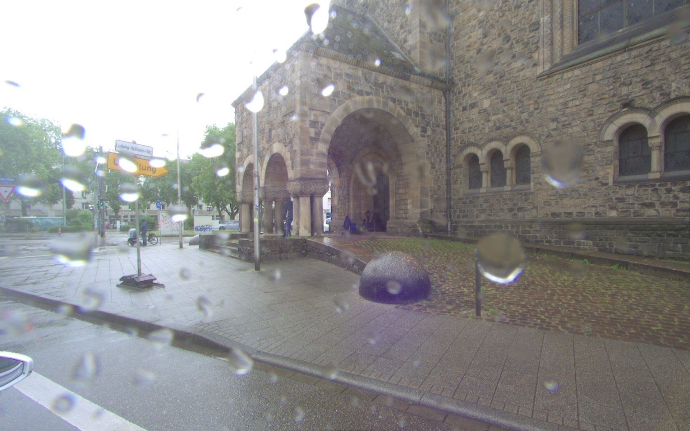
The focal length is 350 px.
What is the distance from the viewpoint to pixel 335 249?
953cm

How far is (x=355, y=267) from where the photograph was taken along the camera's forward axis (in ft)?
26.9

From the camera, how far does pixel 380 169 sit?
17.7 meters

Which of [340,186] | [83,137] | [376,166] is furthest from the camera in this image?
[340,186]

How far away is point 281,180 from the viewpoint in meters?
14.4

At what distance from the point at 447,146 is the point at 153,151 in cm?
1154

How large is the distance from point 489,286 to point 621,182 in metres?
6.68

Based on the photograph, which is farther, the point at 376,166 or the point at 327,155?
the point at 376,166

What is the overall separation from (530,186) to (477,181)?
2.40m

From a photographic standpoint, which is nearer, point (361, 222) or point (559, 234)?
point (559, 234)

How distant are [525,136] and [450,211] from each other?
13.5 ft

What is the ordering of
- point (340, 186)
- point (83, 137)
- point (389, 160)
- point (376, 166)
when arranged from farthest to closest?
1. point (340, 186)
2. point (376, 166)
3. point (389, 160)
4. point (83, 137)

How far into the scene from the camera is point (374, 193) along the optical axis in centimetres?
1850

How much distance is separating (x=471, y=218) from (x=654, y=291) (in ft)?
27.6

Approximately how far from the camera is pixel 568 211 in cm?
1137

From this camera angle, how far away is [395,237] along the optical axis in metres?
15.1

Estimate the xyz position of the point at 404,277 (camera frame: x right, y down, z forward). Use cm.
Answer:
(96, 87, 576)

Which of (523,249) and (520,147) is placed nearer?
(523,249)

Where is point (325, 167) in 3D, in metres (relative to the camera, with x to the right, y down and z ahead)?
(-0.68, -1.77, 11.90)

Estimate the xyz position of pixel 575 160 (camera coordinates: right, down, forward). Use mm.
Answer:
(7251, -1885, 11145)

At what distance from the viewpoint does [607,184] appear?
10.5 meters

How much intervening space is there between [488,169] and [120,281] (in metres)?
12.7

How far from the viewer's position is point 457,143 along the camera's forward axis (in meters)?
14.9
